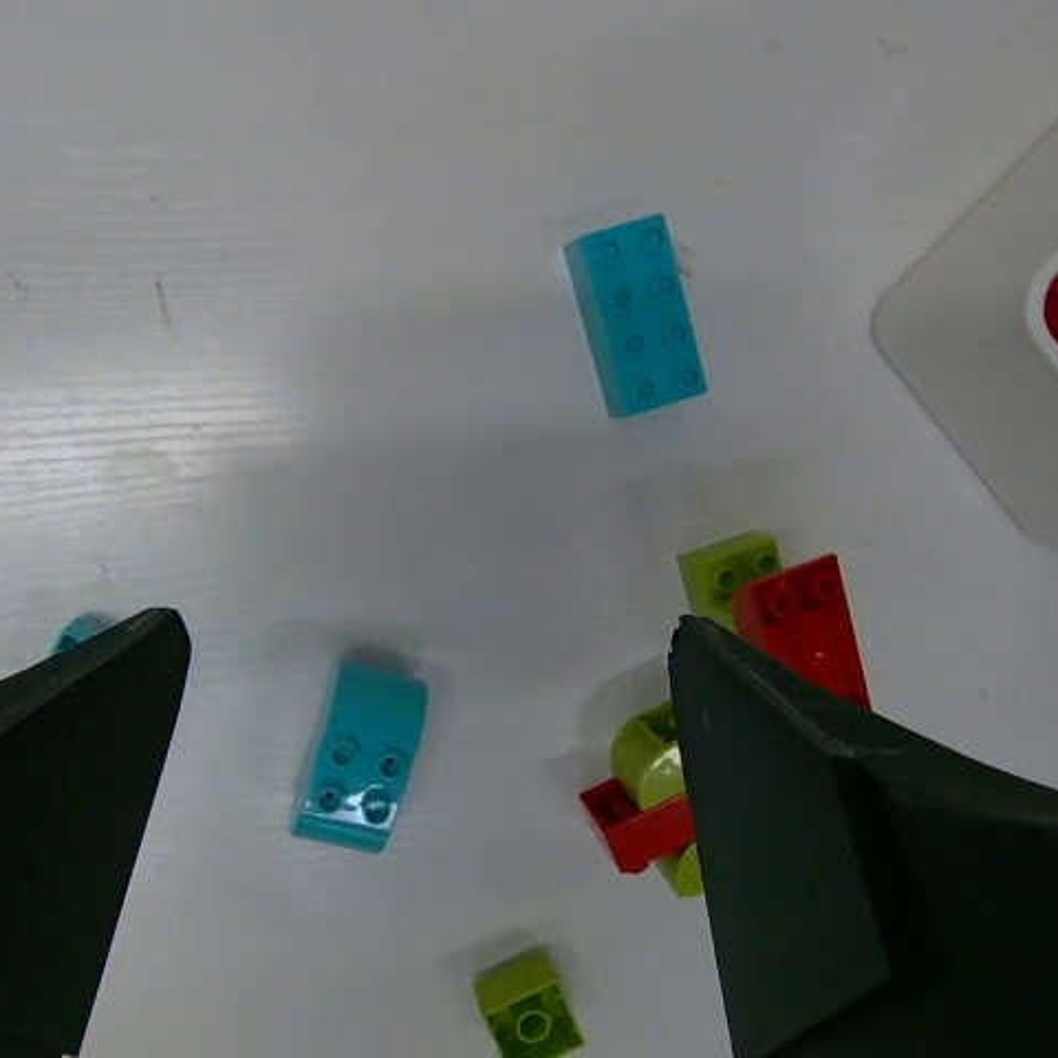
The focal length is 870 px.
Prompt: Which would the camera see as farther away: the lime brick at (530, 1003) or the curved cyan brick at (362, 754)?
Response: The lime brick

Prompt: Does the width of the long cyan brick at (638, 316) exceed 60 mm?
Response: No

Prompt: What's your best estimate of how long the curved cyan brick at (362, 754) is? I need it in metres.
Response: 0.059 m

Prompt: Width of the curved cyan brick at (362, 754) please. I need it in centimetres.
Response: 3.1 cm

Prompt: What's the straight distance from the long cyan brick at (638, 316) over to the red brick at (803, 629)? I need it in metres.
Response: 0.117 m

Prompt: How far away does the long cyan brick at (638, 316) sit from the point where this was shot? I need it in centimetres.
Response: 29.3 cm

